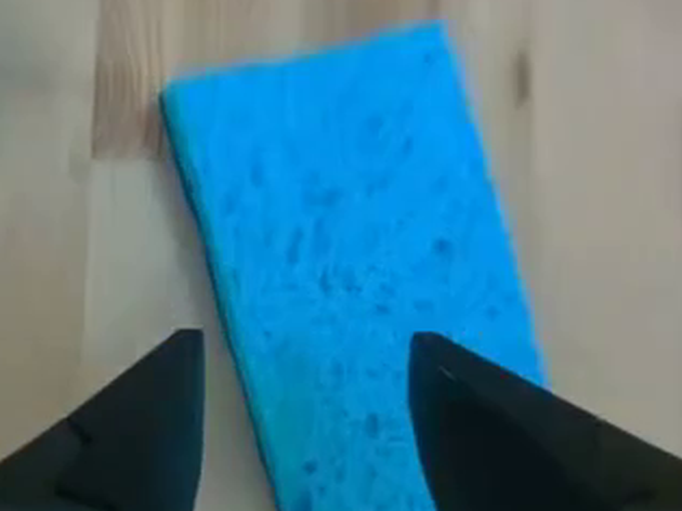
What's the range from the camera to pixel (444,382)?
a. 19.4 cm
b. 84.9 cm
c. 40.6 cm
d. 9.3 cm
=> d
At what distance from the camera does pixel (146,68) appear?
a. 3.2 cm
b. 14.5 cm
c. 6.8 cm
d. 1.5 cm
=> b
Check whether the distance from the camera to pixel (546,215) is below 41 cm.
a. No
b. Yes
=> b
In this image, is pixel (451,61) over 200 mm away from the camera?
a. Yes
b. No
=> b
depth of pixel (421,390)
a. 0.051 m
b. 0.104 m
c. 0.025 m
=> b
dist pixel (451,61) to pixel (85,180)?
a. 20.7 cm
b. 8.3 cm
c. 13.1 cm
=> b
